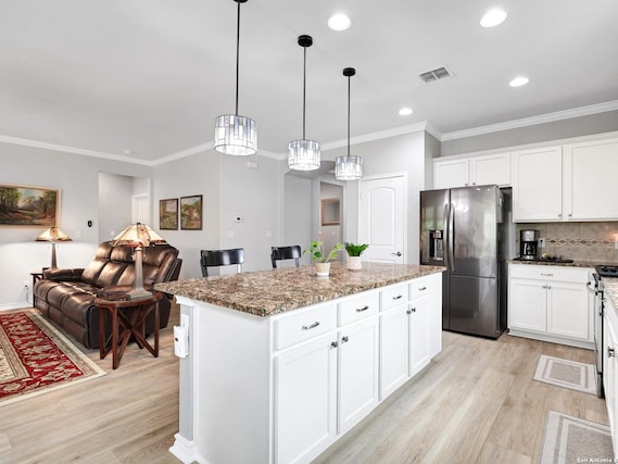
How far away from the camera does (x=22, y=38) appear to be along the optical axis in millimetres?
2557

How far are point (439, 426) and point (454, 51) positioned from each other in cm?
274

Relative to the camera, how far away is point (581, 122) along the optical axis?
370 centimetres

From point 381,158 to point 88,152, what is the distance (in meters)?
5.07

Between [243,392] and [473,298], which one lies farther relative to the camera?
[473,298]

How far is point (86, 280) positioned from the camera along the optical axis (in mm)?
4993

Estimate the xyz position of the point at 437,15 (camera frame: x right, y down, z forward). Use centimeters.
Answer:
(86, -145, 220)

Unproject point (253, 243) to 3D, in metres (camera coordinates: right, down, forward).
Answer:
(-0.93, 0.20, 5.72)

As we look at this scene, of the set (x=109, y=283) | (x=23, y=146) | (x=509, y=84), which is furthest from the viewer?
(x=23, y=146)

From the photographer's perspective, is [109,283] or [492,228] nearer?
[492,228]

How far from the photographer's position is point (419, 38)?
96.9 inches

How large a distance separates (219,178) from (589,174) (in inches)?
187

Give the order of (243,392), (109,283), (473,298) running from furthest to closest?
(109,283) > (473,298) > (243,392)

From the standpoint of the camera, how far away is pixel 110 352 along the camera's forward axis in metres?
3.38

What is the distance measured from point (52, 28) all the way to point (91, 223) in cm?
440

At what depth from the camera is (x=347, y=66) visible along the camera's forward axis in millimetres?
2908

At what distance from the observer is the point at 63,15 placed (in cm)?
228

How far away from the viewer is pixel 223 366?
1638 millimetres

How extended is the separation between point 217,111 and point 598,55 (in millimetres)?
3712

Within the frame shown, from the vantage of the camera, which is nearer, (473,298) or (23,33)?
(23,33)

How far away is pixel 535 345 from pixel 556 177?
1.86 metres

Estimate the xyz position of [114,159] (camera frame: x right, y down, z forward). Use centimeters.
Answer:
(-357, -134, 630)

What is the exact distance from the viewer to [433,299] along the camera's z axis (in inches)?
116
